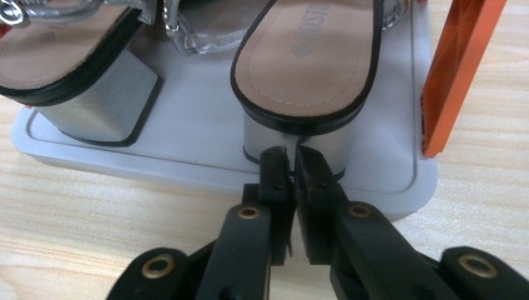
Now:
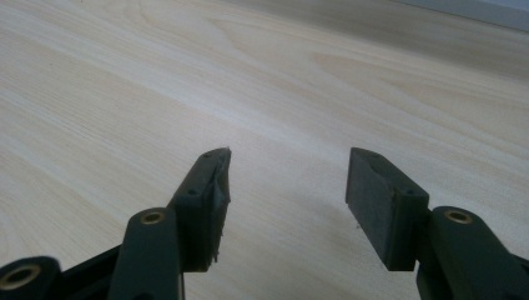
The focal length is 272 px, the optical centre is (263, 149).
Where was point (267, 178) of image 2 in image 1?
out of view
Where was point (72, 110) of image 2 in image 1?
out of view
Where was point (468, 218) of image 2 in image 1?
on the gripper
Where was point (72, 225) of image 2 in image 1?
out of view
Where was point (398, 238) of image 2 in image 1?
on the gripper
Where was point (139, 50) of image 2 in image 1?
out of view
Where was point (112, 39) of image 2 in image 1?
out of view
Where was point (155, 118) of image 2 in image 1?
out of view
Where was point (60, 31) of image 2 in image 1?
out of view
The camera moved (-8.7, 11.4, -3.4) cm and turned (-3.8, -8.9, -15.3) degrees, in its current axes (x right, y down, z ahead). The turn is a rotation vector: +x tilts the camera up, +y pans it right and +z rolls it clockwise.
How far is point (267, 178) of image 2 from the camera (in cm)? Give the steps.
Same point in image 1: out of view, so can't triangulate
Depth by eye ≈ 15.3 cm
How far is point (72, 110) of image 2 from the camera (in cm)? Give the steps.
Same point in image 1: out of view, so can't triangulate
Depth by eye ≈ 19.2 cm
